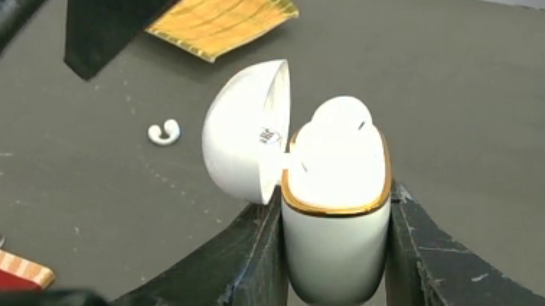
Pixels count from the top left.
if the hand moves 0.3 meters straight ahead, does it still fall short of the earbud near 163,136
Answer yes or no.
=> no
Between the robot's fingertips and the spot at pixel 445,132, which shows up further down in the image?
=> the robot's fingertips
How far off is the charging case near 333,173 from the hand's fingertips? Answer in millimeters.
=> 41
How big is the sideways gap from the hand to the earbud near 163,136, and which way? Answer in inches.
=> 6 to the left
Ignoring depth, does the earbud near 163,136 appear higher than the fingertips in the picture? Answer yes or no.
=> yes
